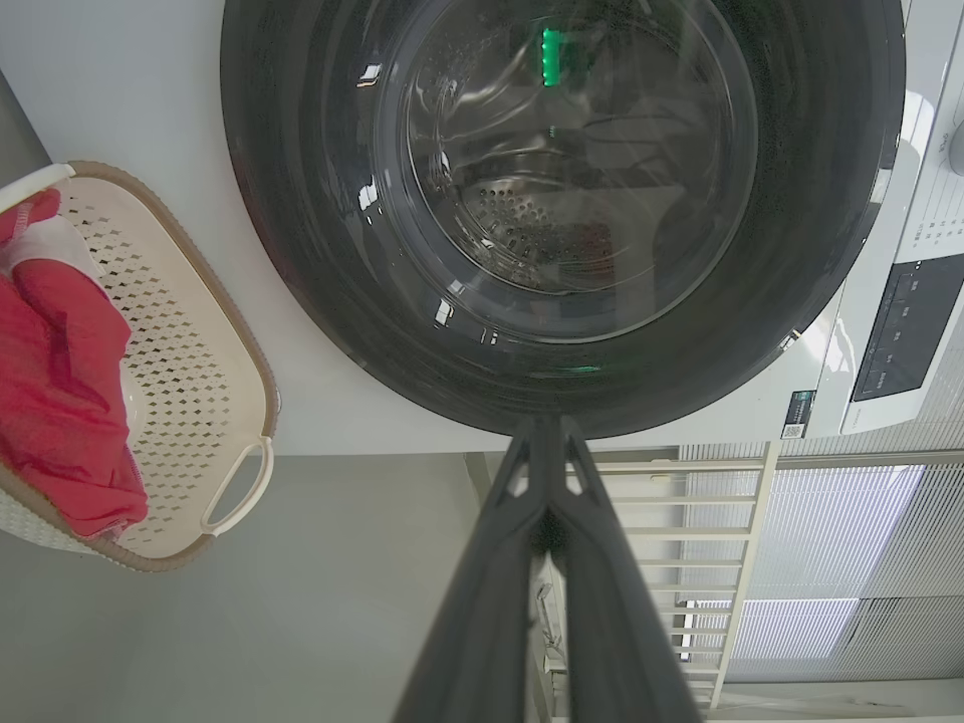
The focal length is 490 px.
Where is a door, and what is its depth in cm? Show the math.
Pixel: (305, 252)
Edge pixels: (252, 218), (869, 218)
Apparent size = 869 − 252 = 617 px
True size ≈ 47.6 cm
Distance from the camera = focal length × true size ÷ apparent size = 490 × 47.6 ÷ 617 = 37.8 cm
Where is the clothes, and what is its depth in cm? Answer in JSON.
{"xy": [15, 373], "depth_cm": 33.1}
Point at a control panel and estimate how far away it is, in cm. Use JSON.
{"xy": [902, 325], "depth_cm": 43.2}
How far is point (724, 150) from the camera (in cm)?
38.7
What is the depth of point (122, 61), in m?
0.39
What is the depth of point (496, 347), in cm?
50.8
